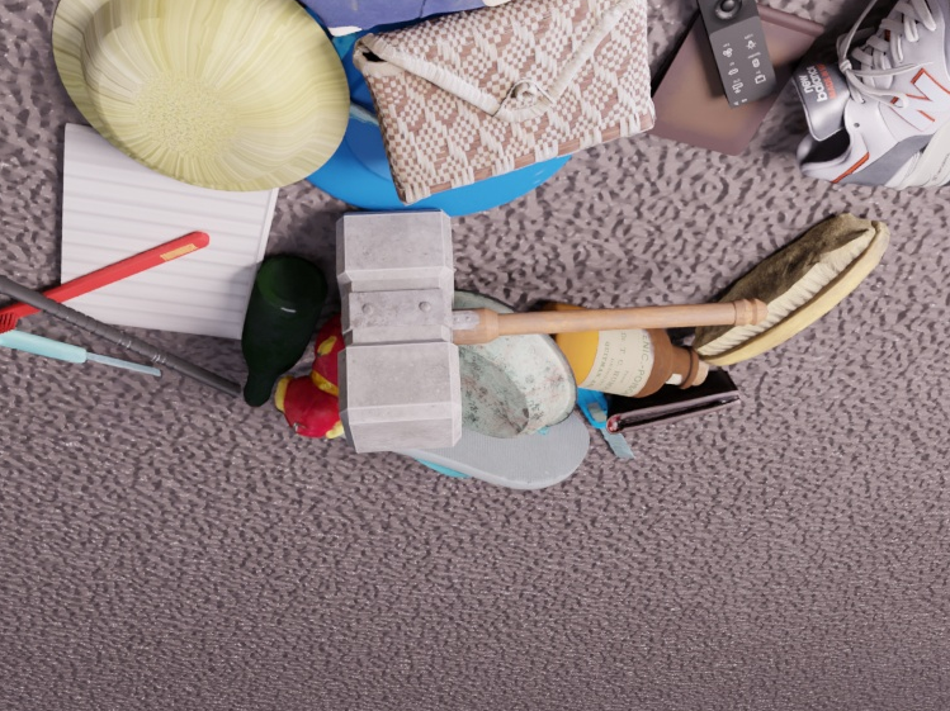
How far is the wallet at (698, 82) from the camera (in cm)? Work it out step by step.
Opposite edges: (769, 6), (680, 142)
Real size across the view: about 11.1 cm
Apparent size = sqrt((769 - 680)^2 + (142 - 6)^2) = 163 px
Focal length: about 1160 px
Distance = focal length * real size / apparent size = 1160 * 11.1 / 163 = 79.0 cm
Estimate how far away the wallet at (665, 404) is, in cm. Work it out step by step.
Opposite edges: (607, 417), (737, 385)
Real size across the view: about 12.1 cm
Apparent size = sqrt((737 - 607)^2 + (417 - 385)^2) = 134 px
Distance = focal length * real size / apparent size = 1160 * 12.1 / 134 = 104.7 cm
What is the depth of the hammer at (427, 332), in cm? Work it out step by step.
Opposite edges: (342, 314), (766, 314)
Real size across the view: about 31.4 cm
Apparent size = 766 - 342 = 424 px
Distance = focal length * real size / apparent size = 1160 * 31.4 / 424 = 85.9 cm
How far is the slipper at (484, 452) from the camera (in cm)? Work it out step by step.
Opposite edges: (403, 454), (588, 426)
Real size across the view: about 16.8 cm
Apparent size = sqrt((588 - 403)^2 + (454 - 426)^2) = 187 px
Distance = focal length * real size / apparent size = 1160 * 16.8 / 187 = 104.2 cm
